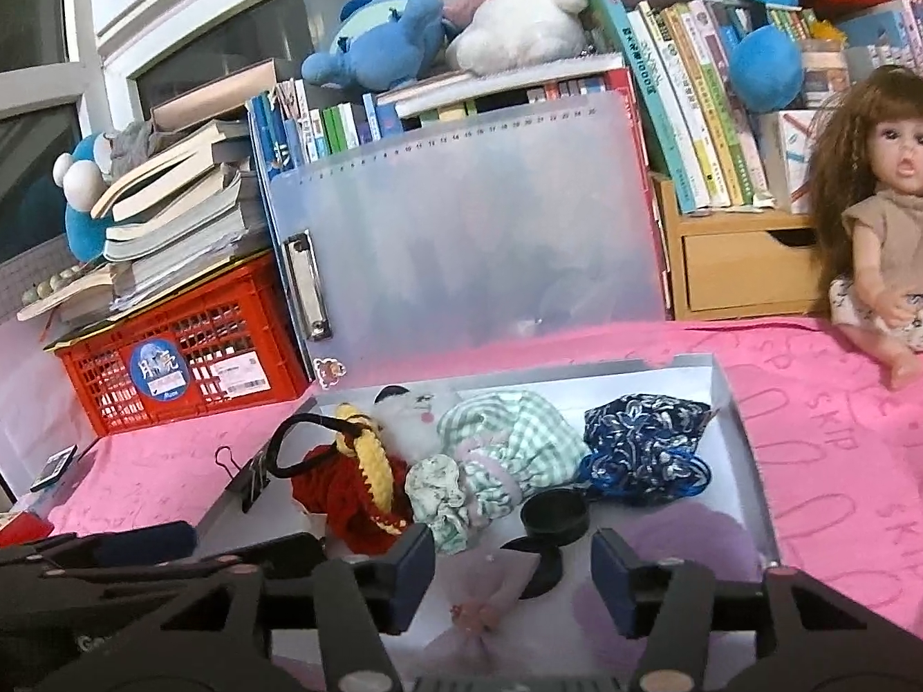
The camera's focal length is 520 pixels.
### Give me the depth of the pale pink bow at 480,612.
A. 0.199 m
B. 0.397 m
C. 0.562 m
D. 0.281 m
A

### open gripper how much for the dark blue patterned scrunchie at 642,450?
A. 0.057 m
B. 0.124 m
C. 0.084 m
A

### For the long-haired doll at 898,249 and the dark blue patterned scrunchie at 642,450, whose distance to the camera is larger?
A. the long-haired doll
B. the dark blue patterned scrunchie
A

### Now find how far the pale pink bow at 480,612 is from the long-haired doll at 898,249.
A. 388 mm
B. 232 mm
A

